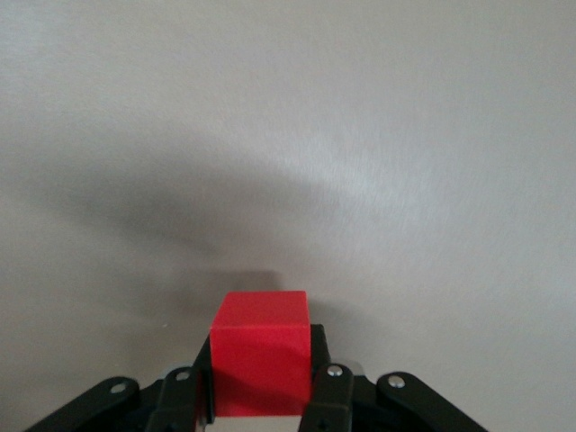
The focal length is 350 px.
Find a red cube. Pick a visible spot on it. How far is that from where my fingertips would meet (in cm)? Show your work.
Where the fingertips would meet: at (267, 344), depth ~ 16.4 cm
Red cube: at (261, 328), depth ~ 11.8 cm
Ahead = object depth - fingertip depth = 11.8 - 16.4 = -4.6 cm
Right of the fingertips ~ 0.1 cm
Down from the fingertips ~ -2.2 cm
Total distance = sqrt(ahead**2 + right**2 + down**2) = sqrt((-4.6)**2 + 0.1**2 + (-2.2)**2) = 5.1 cm
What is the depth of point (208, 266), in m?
0.178
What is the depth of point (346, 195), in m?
0.176
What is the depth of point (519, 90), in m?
0.172
